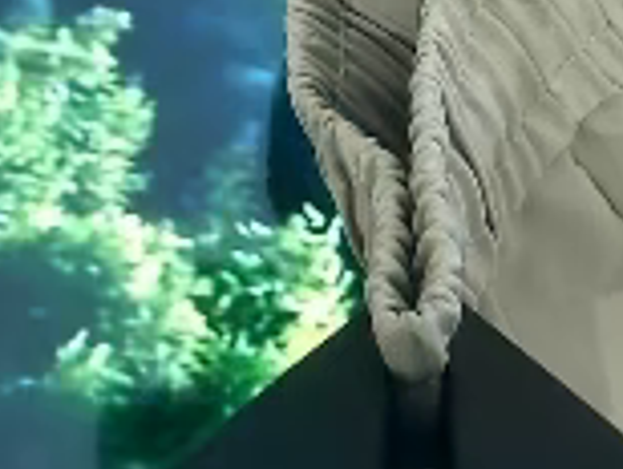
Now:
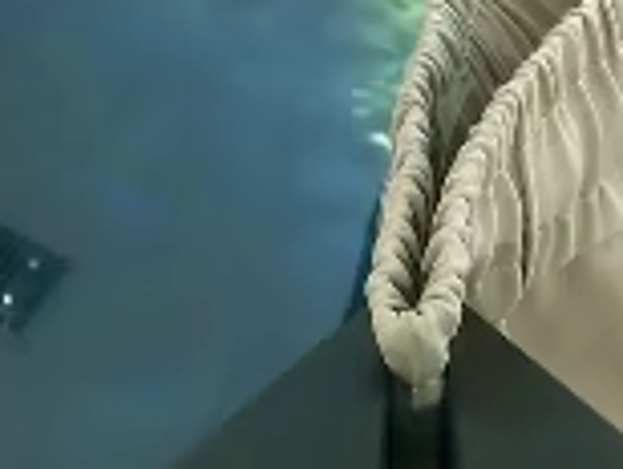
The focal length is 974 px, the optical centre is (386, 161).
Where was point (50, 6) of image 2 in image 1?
out of view
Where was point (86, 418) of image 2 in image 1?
out of view
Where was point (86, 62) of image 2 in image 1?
out of view
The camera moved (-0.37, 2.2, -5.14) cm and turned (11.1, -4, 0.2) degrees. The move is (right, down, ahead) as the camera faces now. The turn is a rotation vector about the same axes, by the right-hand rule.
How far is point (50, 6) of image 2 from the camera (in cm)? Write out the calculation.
Match in image 1: out of view, so can't triangulate
Estimated depth ≈ 32.2 cm
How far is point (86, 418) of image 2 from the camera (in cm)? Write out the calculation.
Match in image 1: out of view, so can't triangulate
Estimated depth ≈ 27.8 cm
